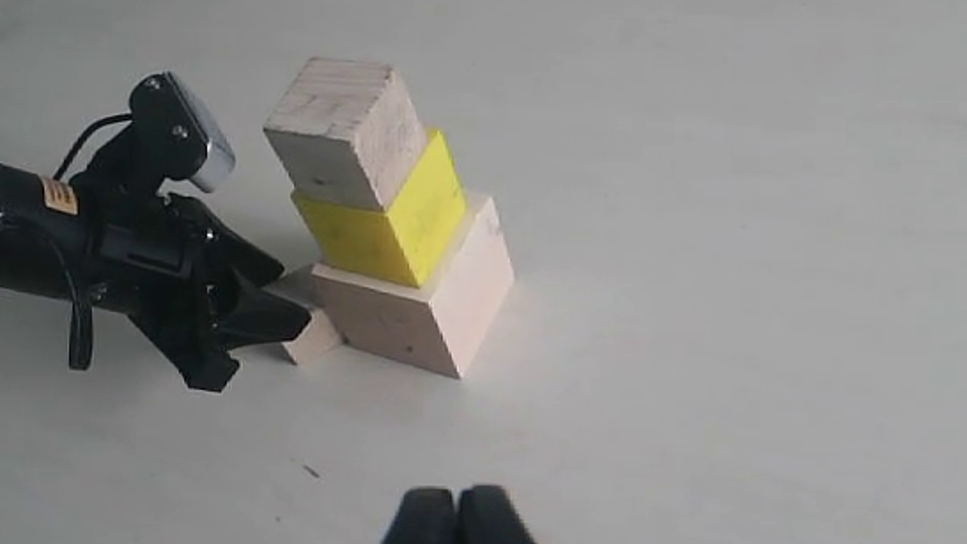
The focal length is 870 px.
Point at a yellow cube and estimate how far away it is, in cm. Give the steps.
Location: (395, 245)
Edge pixels: (324, 254), (462, 191)
Size in pixels = √((462 - 324)² + (254 - 191)²) = 152 px
Real size ≈ 8.4 cm
Depth = focal length · real size / size in pixels = 870 · 8.4 / 152 = 48.1 cm
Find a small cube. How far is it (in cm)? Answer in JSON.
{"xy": [348, 135], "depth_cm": 38.4}
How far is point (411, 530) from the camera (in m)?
0.101
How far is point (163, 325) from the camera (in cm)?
46.3
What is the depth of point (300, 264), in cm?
61.8
